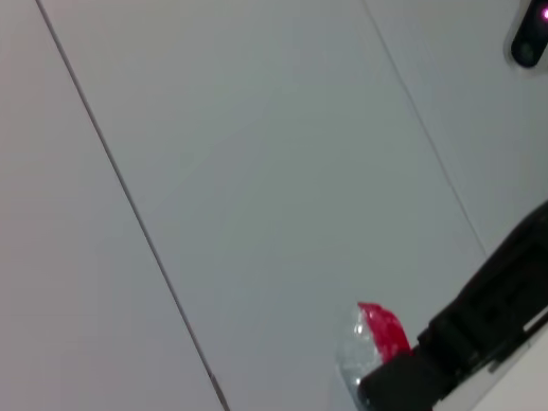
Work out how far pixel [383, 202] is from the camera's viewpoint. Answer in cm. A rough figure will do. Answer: 60 cm
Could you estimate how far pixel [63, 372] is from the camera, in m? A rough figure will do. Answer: 0.39 m
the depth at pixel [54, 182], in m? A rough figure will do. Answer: 0.42 m
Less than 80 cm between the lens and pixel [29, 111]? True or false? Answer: true
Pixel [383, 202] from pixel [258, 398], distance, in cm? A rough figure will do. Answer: 22 cm
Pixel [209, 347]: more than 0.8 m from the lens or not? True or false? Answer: false
